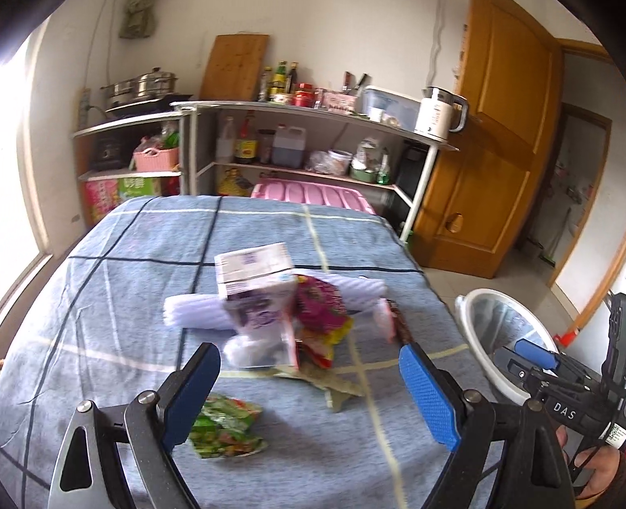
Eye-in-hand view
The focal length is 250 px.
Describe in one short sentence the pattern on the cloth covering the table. The cloth has dark and pale lines crossing in a large check pattern.
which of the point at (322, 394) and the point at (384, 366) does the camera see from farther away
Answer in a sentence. Comparing the point at (322, 394) with the point at (384, 366), the object at greater depth is the point at (384, 366).
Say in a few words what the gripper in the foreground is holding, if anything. Nothing; its jaws are open
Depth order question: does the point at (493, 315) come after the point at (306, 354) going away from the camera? yes
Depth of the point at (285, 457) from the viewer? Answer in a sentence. The point at (285, 457) sits 13.6 cm from the camera.
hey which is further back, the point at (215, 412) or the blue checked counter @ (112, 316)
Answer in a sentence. Out of the point at (215, 412) and the blue checked counter @ (112, 316), the one further from the camera is the blue checked counter @ (112, 316).
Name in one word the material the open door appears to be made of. Wood
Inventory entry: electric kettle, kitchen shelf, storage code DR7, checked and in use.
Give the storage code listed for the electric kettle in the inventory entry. DR7
